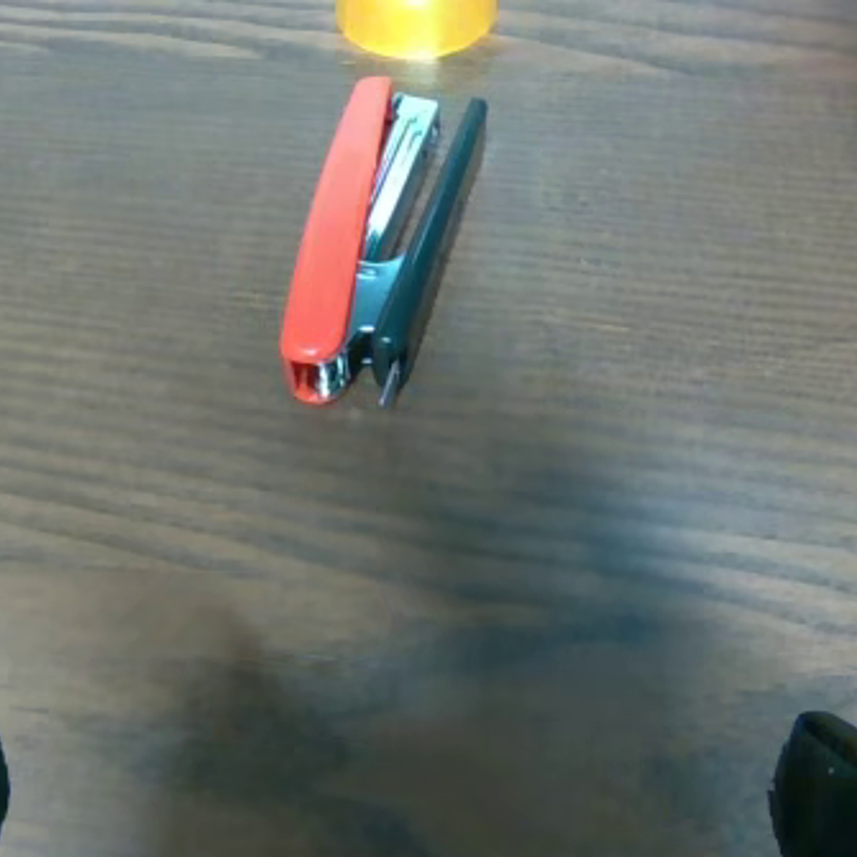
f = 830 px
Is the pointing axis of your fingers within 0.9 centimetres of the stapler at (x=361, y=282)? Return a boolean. false
